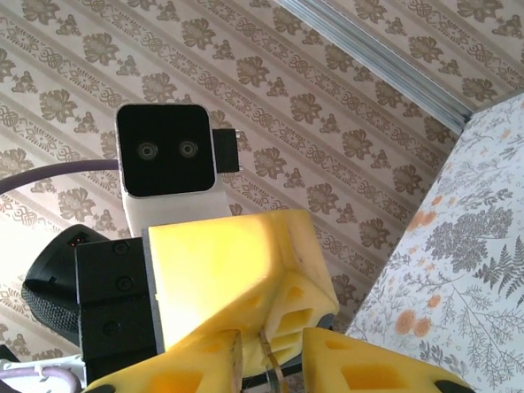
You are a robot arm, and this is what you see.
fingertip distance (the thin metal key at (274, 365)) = 0.6 cm
